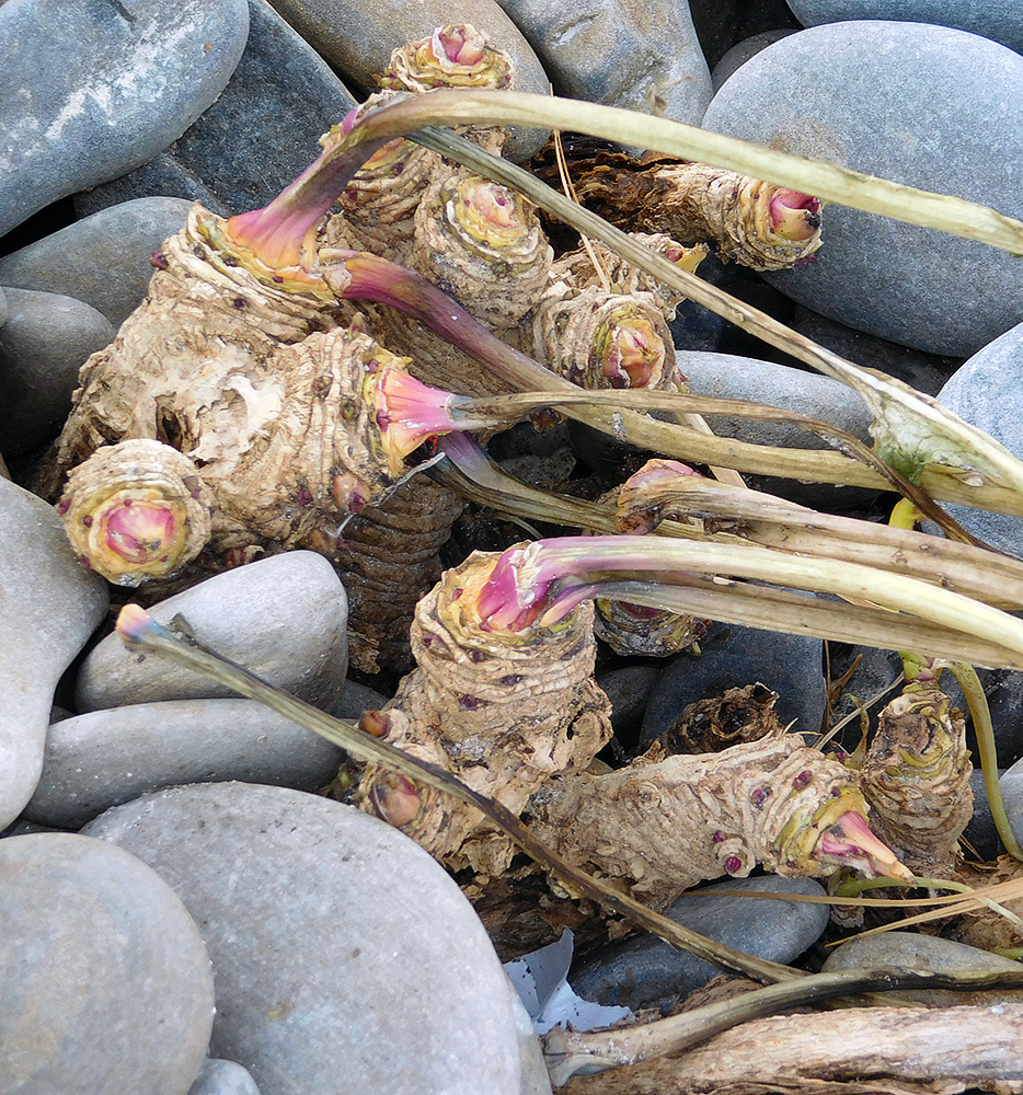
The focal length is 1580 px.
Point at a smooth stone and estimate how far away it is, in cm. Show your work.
Pixel: (172, 755)
Edges: (43, 770), (336, 746)
Apparent size = √((336 - 43)² + (770 - 746)²) = 294 px
Physical size ≈ 6.8 cm
Distance = focal length × physical size / apparent size = 1580 × 6.8 / 294 = 36.5 cm
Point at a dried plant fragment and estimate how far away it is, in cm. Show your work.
Pixel: (697, 205)
Edges: (543, 168), (819, 238)
Apparent size = √((819 - 543)² + (238 - 168)²) = 285 px
Physical size ≈ 8.9 cm
Distance = focal length × physical size / apparent size = 1580 × 8.9 / 285 = 49.3 cm
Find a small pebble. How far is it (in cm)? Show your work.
Pixel: (240, 630)
Edges: (76, 684), (345, 606)
Apparent size = √((345 - 76)² + (684 - 606)²) = 280 px
Physical size ≈ 6.5 cm
Distance = focal length × physical size / apparent size = 1580 × 6.5 / 280 = 36.7 cm
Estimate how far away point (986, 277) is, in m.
0.493
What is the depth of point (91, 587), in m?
0.382
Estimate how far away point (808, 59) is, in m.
0.503
